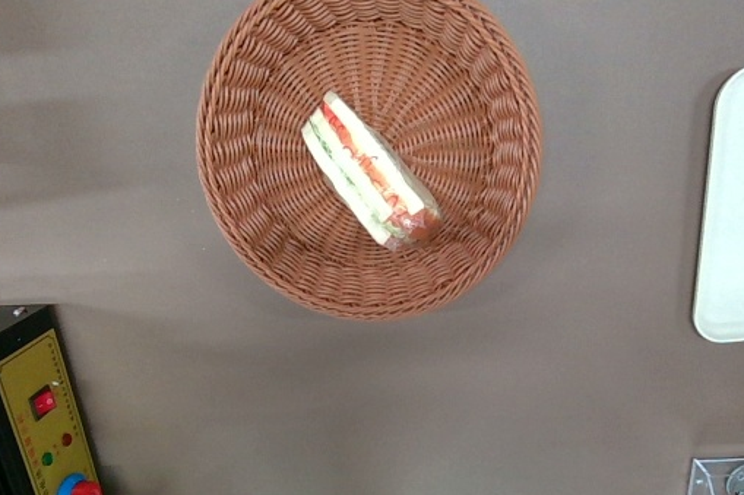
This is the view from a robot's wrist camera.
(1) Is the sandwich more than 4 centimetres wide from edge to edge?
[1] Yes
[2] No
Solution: 1
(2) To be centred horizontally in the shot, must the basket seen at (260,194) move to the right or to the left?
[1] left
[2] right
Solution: 2
